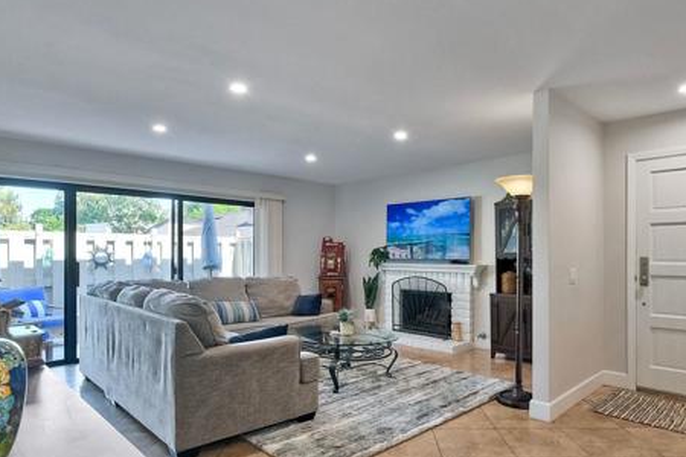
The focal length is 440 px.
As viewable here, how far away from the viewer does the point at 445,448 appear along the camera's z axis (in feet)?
8.70

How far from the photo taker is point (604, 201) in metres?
3.82

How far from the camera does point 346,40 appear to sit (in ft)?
8.43

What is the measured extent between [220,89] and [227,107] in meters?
0.40

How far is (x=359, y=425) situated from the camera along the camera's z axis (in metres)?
3.01

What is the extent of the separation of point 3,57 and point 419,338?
4844mm

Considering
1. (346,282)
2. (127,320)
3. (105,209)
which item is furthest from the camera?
(346,282)

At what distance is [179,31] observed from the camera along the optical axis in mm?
2546

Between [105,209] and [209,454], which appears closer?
[209,454]

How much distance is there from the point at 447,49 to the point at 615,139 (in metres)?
2.18

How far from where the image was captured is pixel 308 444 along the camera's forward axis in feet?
9.08

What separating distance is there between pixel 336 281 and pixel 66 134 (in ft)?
13.0

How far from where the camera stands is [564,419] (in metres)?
3.01

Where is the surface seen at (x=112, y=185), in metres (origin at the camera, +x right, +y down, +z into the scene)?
(-2.65, -0.48, 5.45)

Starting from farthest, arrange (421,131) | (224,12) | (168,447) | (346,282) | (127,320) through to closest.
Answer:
(346,282), (421,131), (127,320), (168,447), (224,12)

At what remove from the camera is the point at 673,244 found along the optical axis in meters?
3.43

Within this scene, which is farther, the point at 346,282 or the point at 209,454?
the point at 346,282

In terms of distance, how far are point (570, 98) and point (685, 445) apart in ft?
8.30

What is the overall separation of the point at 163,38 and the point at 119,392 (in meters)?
2.55

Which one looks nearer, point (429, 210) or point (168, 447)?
point (168, 447)

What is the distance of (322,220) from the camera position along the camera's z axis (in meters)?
7.48

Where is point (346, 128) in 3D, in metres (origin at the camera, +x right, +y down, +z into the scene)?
(0.06, -0.95, 4.35)

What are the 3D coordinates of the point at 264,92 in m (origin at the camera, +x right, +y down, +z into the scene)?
(-0.56, -1.00, 3.41)
